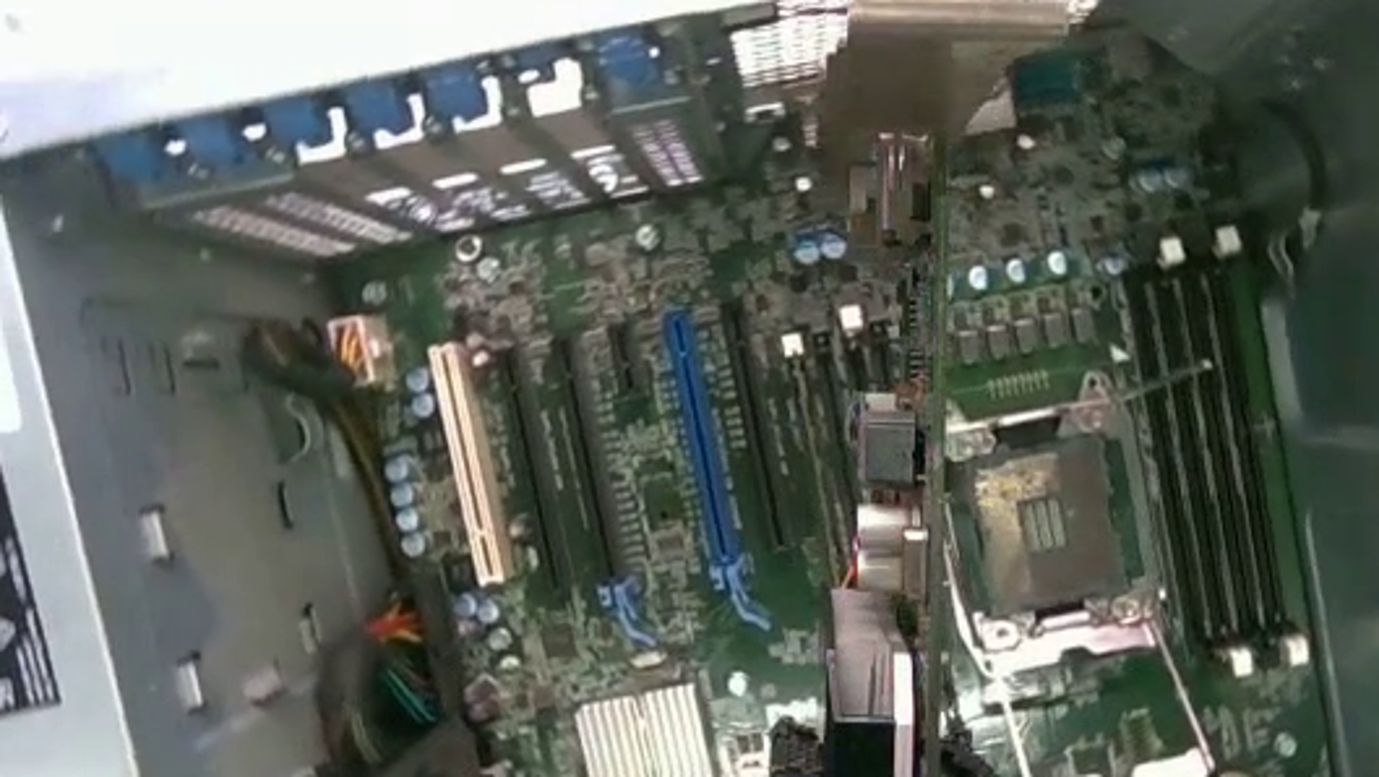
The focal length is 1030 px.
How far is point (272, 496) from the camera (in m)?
0.31
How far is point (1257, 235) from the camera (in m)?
0.36
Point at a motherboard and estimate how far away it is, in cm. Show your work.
Position in the image: (626, 395)
Opposite edges: (459, 656), (1273, 422)
Apparent span = √((1273 - 459)² + (656 - 422)²) = 847 px
Actual span ≈ 30.9 cm
Distance = focal length × actual span / apparent span = 1030 × 30.9 / 847 = 37.6 cm
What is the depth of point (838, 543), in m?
0.37
